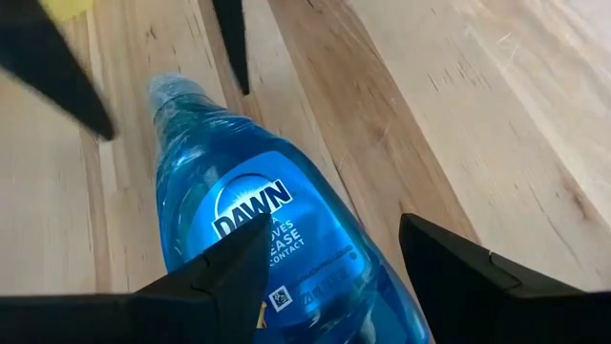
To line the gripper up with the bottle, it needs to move 39 mm to the left.
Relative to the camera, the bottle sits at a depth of 115 mm.
